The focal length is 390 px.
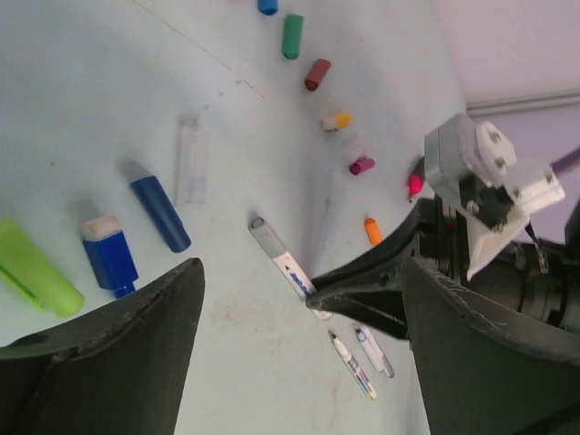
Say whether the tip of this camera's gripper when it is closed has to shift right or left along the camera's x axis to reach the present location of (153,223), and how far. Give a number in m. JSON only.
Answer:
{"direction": "left", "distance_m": 0.071}

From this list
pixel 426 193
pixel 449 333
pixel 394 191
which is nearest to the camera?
pixel 449 333

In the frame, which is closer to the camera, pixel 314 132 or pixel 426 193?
pixel 314 132

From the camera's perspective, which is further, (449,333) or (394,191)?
(394,191)

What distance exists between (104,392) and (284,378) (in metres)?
0.228

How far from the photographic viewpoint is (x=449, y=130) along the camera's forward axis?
18.9 cm

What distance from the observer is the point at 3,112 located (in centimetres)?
14.2

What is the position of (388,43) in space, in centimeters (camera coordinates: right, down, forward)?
(12.0, -21.2, 46.5)

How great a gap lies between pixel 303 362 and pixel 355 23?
0.324 metres

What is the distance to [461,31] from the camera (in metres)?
0.690

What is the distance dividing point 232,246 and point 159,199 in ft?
0.215

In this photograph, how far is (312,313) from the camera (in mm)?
320

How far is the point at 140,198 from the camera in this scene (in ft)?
0.604

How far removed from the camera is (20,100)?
14.7 cm

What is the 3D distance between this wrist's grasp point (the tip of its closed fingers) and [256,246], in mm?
113

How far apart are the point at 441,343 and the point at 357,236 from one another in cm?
29.3

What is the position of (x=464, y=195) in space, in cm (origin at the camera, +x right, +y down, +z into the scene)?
(8.0, -1.0, 17.5)

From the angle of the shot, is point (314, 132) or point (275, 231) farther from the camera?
point (314, 132)

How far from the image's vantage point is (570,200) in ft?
2.558

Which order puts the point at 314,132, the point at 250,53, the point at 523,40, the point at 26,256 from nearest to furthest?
the point at 26,256, the point at 250,53, the point at 314,132, the point at 523,40

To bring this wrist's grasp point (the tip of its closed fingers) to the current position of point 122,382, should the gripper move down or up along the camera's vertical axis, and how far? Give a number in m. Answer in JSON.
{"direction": "down", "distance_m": 0.017}

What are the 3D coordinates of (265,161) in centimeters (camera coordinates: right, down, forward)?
(-1.6, -3.8, 26.8)

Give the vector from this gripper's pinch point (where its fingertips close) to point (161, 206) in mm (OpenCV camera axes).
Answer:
(-65, -23, 38)

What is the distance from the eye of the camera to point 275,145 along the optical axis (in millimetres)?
277

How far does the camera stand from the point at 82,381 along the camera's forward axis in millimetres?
69

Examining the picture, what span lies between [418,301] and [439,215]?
4.65 inches

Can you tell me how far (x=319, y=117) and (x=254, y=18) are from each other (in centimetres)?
9.8
